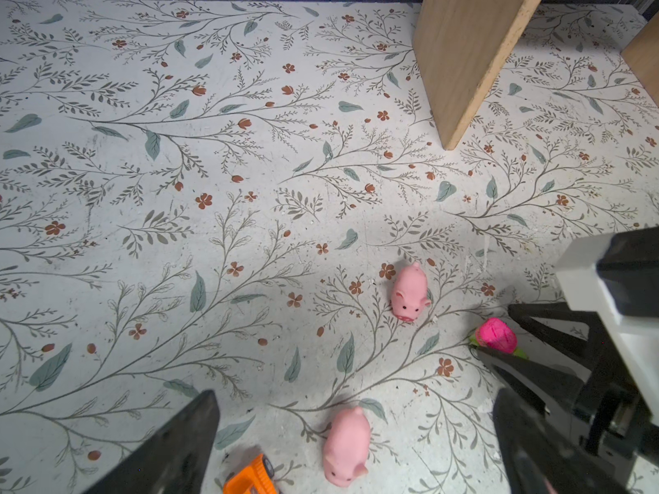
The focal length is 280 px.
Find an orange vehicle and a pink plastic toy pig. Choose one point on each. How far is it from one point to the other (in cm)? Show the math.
Orange vehicle: at (254, 472), depth: about 18.6 cm
Pink plastic toy pig: at (345, 451), depth: about 19.3 cm
Offset across the image: about 6.1 cm
Depth offset = 19.3 - 18.6 = 0.7 cm
Total distance = sqrt(offset across the image^2 + depth offset^2) = sqrt(6.1^2 + 0.7^2) = 6.1 cm
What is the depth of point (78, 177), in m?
0.276
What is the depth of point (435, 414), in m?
0.232
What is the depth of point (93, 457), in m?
0.195
